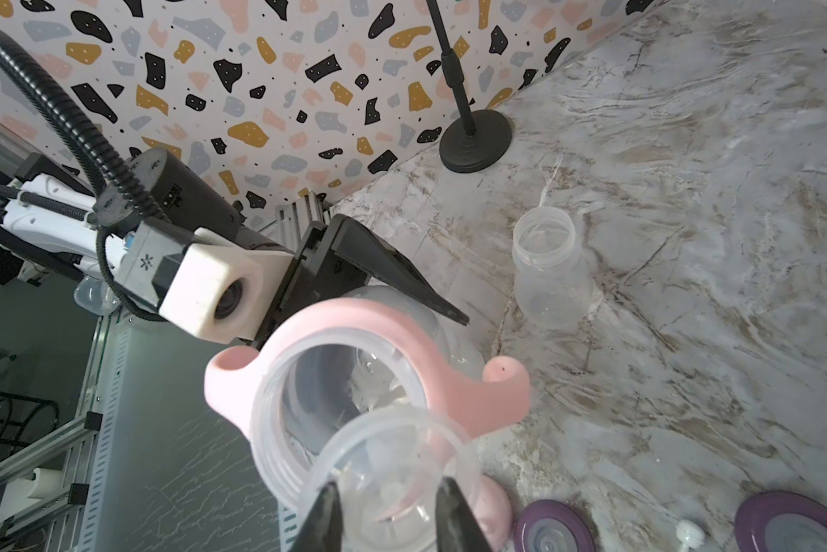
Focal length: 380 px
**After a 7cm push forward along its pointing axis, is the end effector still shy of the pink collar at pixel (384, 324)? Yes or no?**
no

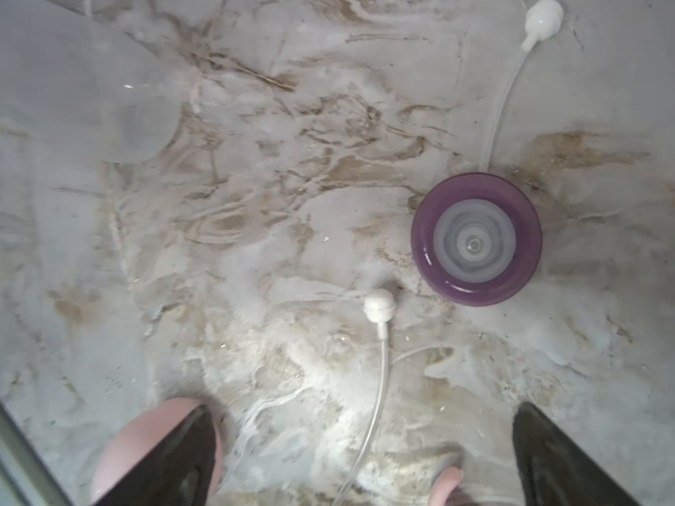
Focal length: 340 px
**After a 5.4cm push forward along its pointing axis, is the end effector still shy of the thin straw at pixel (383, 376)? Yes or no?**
yes

